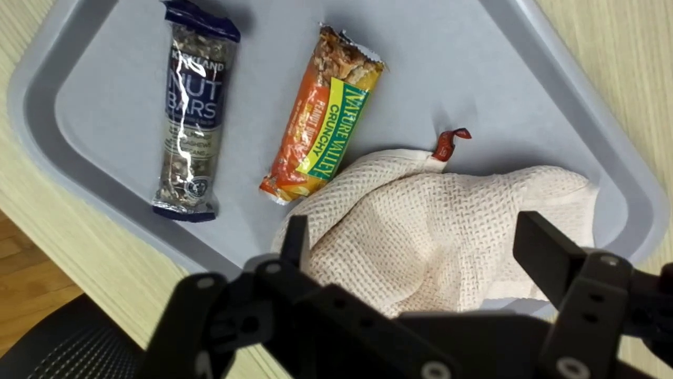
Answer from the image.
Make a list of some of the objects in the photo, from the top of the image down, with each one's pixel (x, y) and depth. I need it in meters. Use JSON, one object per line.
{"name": "nut bar", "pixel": [202, 52], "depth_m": 0.228}
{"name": "gray plastic tray", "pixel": [86, 97], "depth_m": 0.259}
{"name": "beige cloth", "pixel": [400, 233], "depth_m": 0.290}
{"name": "black mesh chair", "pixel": [78, 340], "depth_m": 0.571}

